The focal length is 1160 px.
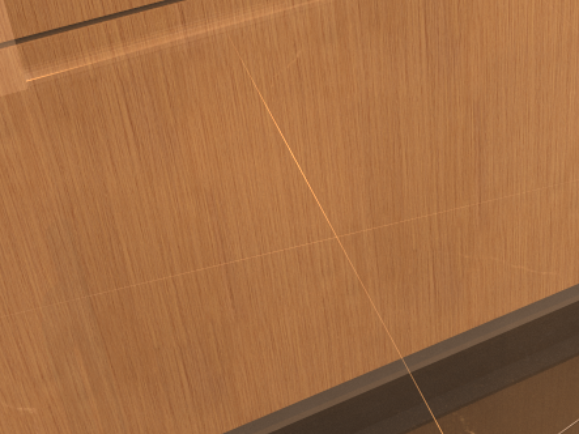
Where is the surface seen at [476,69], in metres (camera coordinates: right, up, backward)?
(0.06, 0.05, -0.38)

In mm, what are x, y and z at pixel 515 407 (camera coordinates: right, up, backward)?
(96, -80, -481)

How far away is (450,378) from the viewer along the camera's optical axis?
0.45 meters

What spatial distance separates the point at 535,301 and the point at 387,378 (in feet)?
0.22

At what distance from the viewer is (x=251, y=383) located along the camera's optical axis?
0.41 meters

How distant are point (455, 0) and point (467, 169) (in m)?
0.06

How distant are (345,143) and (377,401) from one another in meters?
0.12

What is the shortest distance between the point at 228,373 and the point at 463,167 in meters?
0.11

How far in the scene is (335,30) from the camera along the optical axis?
1.15 feet

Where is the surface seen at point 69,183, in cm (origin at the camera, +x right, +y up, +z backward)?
(-6, 1, -34)

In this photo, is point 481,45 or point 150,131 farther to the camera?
point 481,45

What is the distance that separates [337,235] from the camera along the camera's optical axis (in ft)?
1.28

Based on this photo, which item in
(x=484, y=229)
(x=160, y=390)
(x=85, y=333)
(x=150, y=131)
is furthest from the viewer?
(x=484, y=229)

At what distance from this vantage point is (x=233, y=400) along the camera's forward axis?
41 centimetres

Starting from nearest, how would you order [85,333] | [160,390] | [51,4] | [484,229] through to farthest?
[51,4] < [85,333] < [160,390] < [484,229]

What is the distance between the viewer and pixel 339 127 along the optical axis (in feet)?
1.21

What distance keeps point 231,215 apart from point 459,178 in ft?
0.28

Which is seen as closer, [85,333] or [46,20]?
[46,20]

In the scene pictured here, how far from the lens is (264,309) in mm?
392

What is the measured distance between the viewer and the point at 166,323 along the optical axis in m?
0.38

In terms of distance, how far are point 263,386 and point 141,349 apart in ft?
0.17

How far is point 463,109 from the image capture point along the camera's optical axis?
0.39m

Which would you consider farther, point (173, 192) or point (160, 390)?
point (160, 390)
